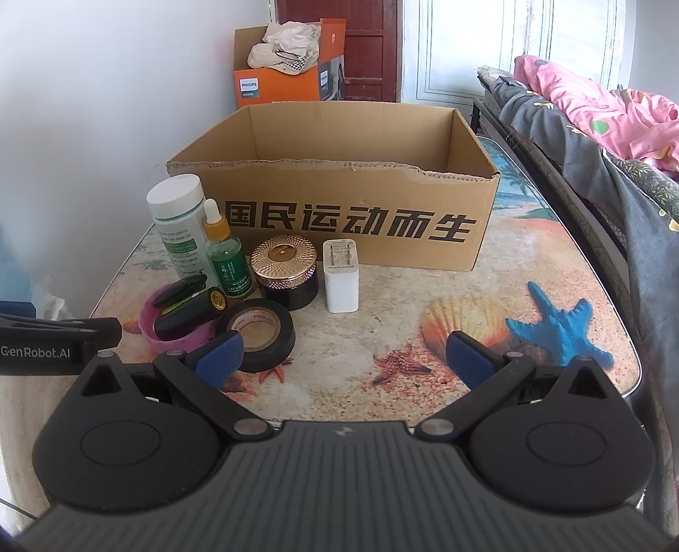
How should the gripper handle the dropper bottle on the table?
It should grasp the bottle gently around its body and keep it upright, avoiding pressure on the dropper top.

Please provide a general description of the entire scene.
A gripper with two blue-padded jaws faces a table covered with a beach-themed print, on which small household items are gathered before an open cardboard box. Behind the table are an orange box with fabric on top and a dark red door. A bed with grey and pink bedding stands to the right.

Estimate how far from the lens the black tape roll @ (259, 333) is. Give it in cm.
25.3

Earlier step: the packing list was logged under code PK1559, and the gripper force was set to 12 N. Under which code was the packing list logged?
Code PK1559.

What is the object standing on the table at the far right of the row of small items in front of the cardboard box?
It is a small white block-shaped item that resembles a power adapter.

